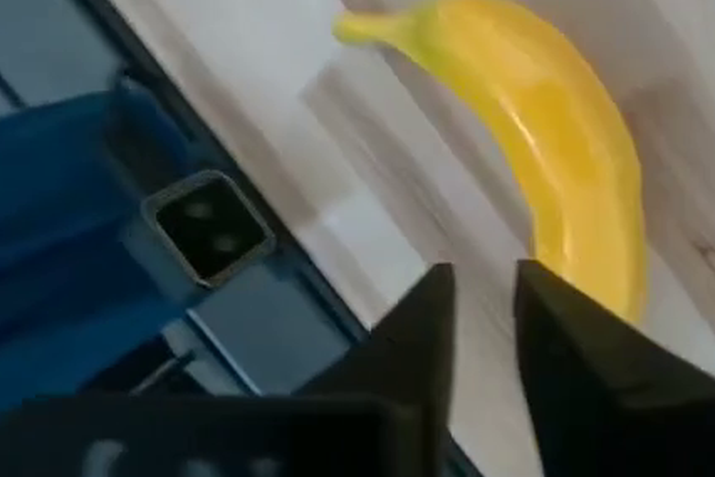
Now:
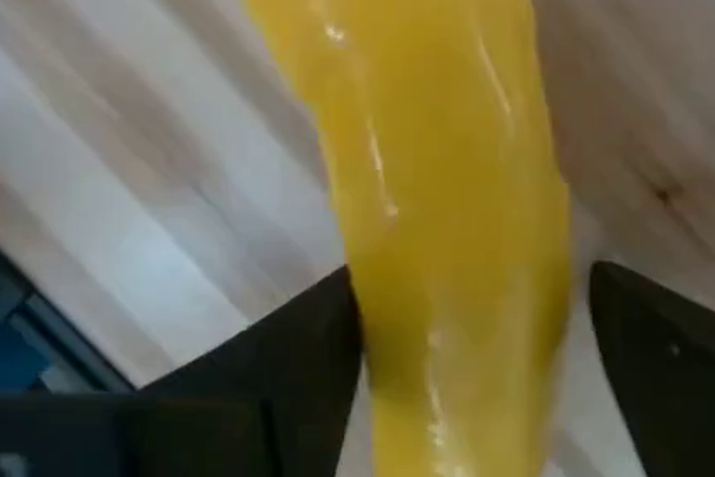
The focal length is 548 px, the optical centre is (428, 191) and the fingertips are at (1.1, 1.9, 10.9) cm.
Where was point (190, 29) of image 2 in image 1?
[449, 140]
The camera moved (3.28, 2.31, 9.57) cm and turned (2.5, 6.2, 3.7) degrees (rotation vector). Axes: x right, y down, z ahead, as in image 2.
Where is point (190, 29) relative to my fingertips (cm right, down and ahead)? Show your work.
Same point in image 1: (449, 140)
Lens distortion: small
Corrected for the turn = (449, 140) rotated by (-2.5, -6.2, -3.7) degrees = (387, 165)
Parallax in x = 387 - 190 = 197 px
Pixels from centre = 387 - 428 = -41 px
Depth = (focal length * move right - pixels from centre * move ahead) / parallax = (548 * 3.28 - (-41) * 9.57) / 197 = (1797.44 - (-392.37)) / 197 = 2189.81 / 197 = 11.1 cm
Right of the camera = (x - centre x) * depth / focal length = (190 - 428) * 11.1 / 548 = -4.8 cm
Down from the camera = (y - centre y) * depth / focal length = (29 - 191) * 11.1 / 548 = -3.3 cm
From the fingertips = (right, down, depth) - fingertips = (-4.8, -3.3, 11.1) - (1.1, 1.9, 10.9) = (-5.9, -5.2, 0.2) cm
Would the fingertips close on that exact spot? no
